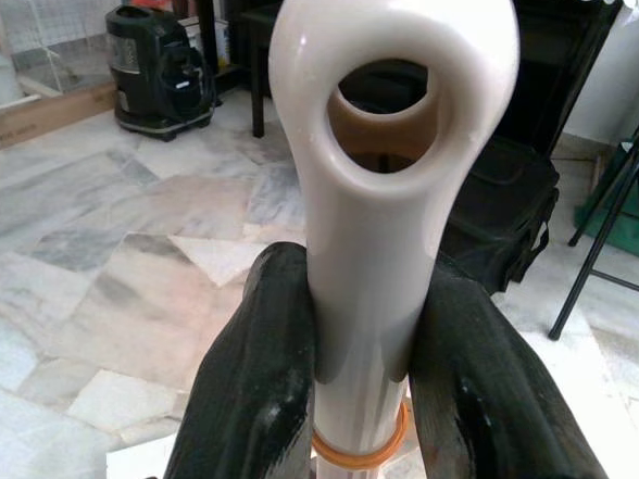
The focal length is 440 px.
closest to lens, the spot at pixel (125, 181) or the spot at pixel (326, 286) ... the spot at pixel (326, 286)
distance from the spot at pixel (326, 286) to the spot at pixel (16, 284) ... 119.9 centimetres
range the spot at pixel (371, 227) to the spot at pixel (410, 338) ... 2.8 centimetres
larger camera distance the spot at pixel (410, 338) or the spot at pixel (4, 341) ... the spot at pixel (4, 341)
the spot at pixel (371, 227) distance from viewpoint ... 6.2 centimetres
